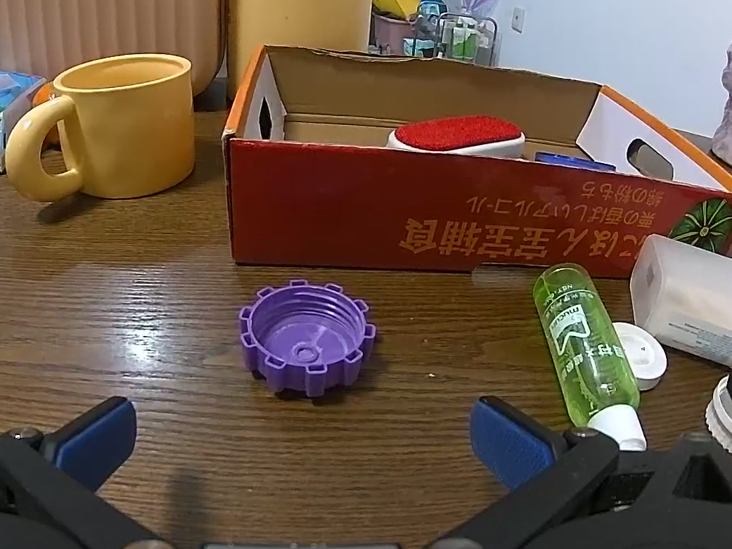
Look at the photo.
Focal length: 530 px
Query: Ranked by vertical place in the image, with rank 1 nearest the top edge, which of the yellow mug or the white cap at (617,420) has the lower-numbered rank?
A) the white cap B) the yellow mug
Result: B) the yellow mug
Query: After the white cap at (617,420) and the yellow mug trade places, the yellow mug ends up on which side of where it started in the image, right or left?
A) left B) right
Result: B) right
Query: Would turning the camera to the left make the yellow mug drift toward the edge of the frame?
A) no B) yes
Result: A) no
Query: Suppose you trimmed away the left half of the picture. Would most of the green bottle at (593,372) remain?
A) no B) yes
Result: B) yes
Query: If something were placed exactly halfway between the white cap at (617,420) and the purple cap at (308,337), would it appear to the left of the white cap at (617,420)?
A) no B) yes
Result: B) yes
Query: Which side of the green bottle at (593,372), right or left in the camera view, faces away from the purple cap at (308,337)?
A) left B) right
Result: B) right
